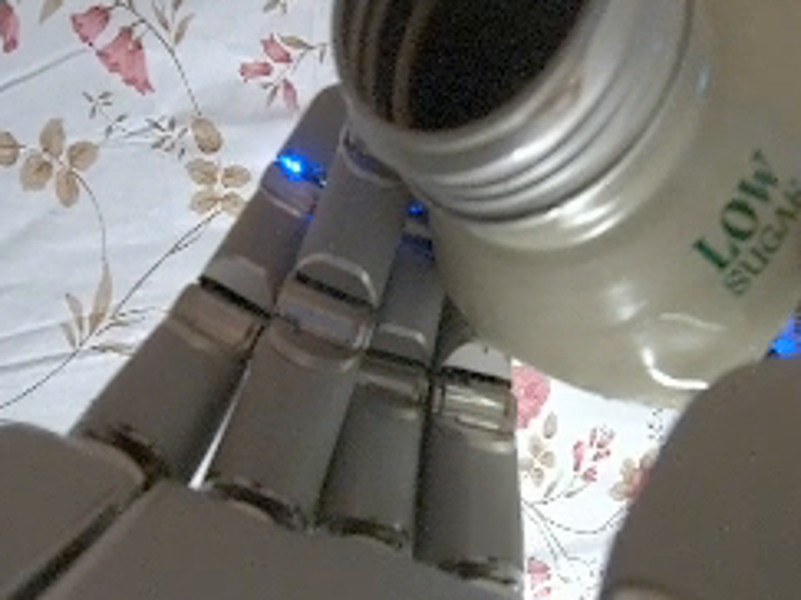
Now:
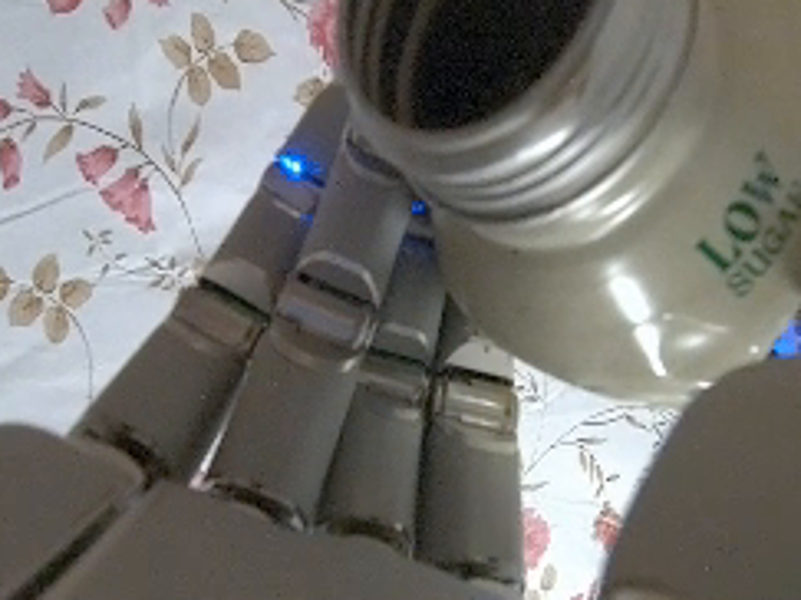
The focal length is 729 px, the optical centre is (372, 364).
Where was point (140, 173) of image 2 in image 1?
[133, 32]
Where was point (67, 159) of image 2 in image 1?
[62, 21]
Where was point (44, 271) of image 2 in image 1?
[51, 135]
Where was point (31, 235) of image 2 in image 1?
[35, 99]
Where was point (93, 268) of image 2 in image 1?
[97, 130]
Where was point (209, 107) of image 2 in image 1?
out of view
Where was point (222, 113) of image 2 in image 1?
out of view
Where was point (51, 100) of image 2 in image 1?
out of view
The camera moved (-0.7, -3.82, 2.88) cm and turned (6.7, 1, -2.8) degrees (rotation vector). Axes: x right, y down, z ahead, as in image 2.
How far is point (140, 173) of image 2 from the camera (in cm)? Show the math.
Same point in image 1: (133, 32)
Lens distortion: small, but non-square pixels can throw off triangulation
Depth by eye ~ 45.7 cm
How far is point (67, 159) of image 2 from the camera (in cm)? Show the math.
Same point in image 1: (62, 21)
Lens distortion: small, but non-square pixels can throw off triangulation
Depth by eye ~ 43.9 cm
